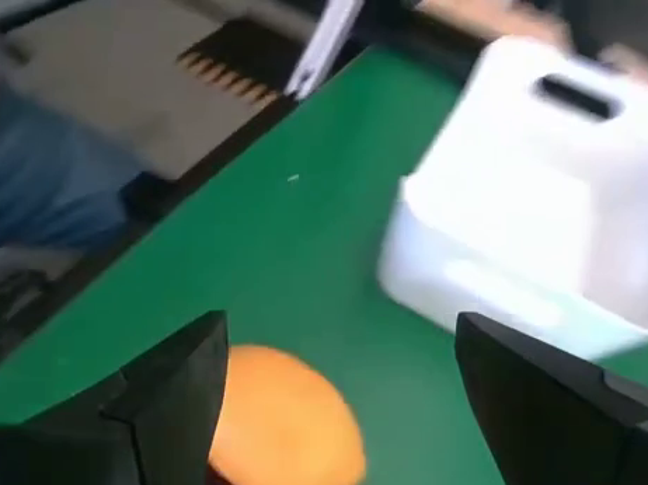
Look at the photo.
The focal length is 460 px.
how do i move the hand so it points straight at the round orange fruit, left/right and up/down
16 millimeters to the left and 76 millimeters down should do it.
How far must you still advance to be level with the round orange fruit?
Approx. 43 millimeters.
